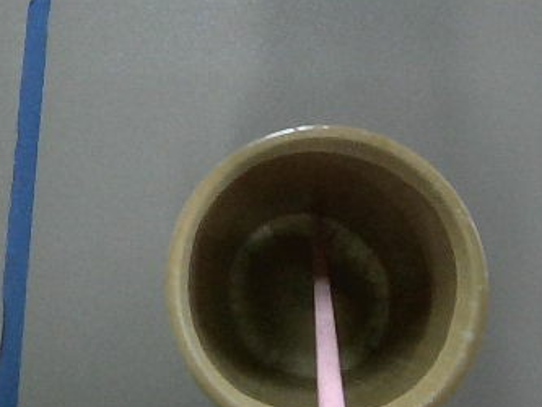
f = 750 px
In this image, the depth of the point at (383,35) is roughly 33.8 cm.
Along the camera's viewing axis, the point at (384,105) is 33.3 cm out.
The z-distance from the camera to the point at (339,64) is 33.7 cm.
